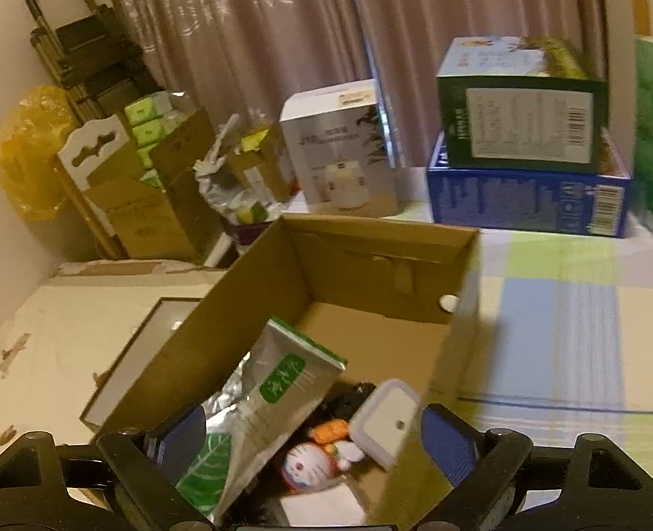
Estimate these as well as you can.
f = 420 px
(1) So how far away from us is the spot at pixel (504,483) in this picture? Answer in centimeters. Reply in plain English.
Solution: Depth: 6.7 cm.
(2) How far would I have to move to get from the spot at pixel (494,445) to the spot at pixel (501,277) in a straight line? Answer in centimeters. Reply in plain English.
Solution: Estimated: 42.9 cm.
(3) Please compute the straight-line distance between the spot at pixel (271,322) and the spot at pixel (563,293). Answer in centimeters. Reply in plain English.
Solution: Looks like 32.9 cm.
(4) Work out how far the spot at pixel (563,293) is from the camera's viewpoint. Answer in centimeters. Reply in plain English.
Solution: Somewhere near 43.3 cm.
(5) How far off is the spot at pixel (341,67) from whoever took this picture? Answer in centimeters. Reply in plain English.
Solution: Roughly 146.7 cm.
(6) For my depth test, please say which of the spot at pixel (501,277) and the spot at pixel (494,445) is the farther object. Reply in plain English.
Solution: The spot at pixel (501,277) is farther.
